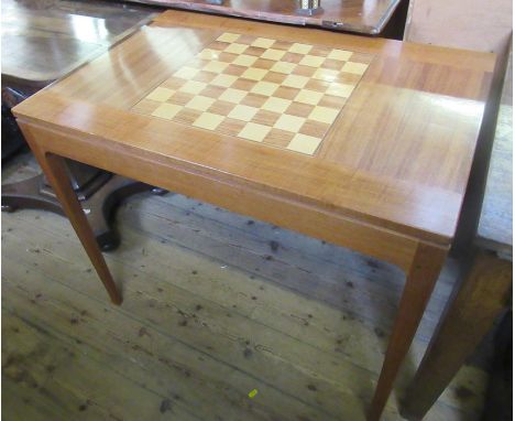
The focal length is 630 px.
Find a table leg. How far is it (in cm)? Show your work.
Location: (76, 216)
Endpoints: (33, 142), (119, 303)
Size in the image = √((119 - 33)² + (303 - 142)²) = 183 px
Real size ≈ 43.7 cm
Distance = focal length · real size / size in the image = 630 · 43.7 / 183 = 150.4 cm
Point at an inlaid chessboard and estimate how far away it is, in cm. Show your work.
Location: (260, 89)
Endpoints: (132, 109), (357, 85)
Size in the image = √((357 - 132)² + (109 - 85)²) = 226 px
Real size ≈ 48.6 cm
Distance = focal length · real size / size in the image = 630 · 48.6 / 226 = 135.5 cm
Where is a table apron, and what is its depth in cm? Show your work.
Location: (227, 194)
Endpoints: (22, 128), (438, 247)
Size in the image = √((438 - 22)² + (247 - 128)²) = 433 px
Real size ≈ 81.4 cm
Distance = focal length · real size / size in the image = 630 · 81.4 / 433 = 118.4 cm
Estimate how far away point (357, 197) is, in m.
1.082
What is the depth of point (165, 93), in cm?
135.3
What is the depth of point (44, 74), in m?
1.545
